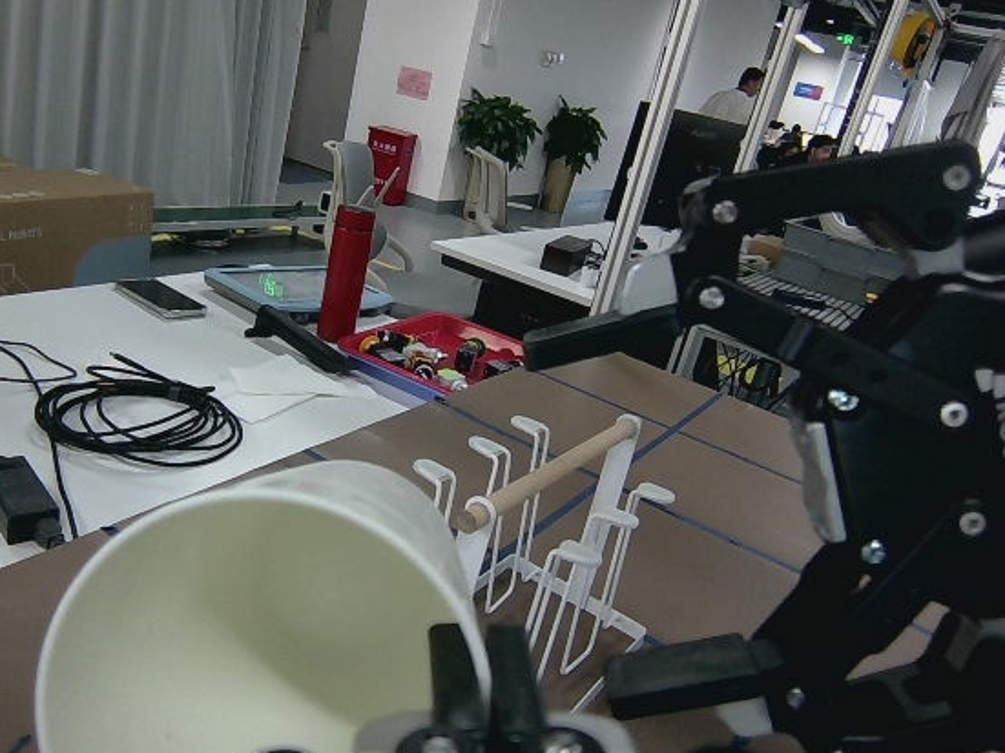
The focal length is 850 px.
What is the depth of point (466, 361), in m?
1.353
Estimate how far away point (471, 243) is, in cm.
230.6
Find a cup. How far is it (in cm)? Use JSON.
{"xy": [252, 620], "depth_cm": 21.0}
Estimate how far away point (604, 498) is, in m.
0.666
